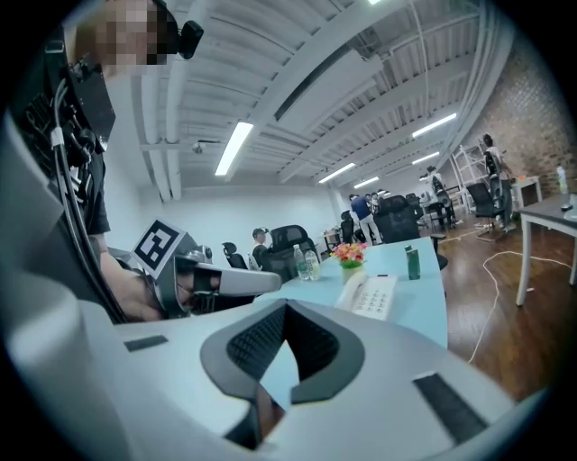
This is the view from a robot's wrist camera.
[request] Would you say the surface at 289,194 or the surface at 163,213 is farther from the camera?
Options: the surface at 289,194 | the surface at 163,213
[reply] the surface at 289,194
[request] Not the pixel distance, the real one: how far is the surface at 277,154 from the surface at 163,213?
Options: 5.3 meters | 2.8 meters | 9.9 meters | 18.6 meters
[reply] 2.8 meters
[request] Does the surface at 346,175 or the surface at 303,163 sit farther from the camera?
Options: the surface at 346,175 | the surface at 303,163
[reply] the surface at 346,175
